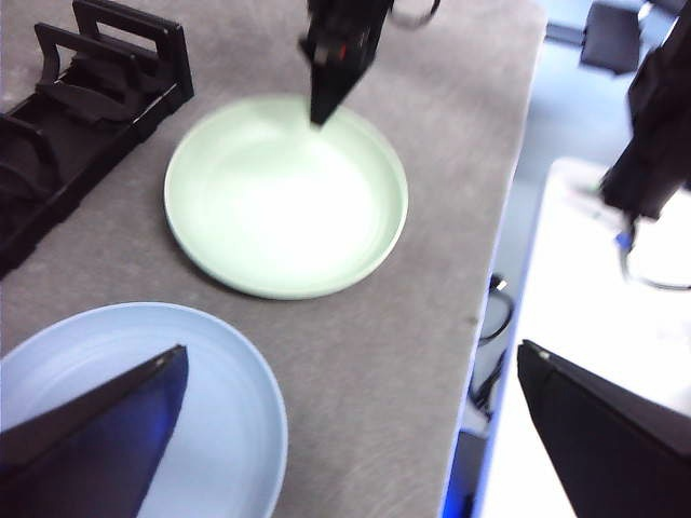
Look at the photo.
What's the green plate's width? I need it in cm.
21.1 centimetres
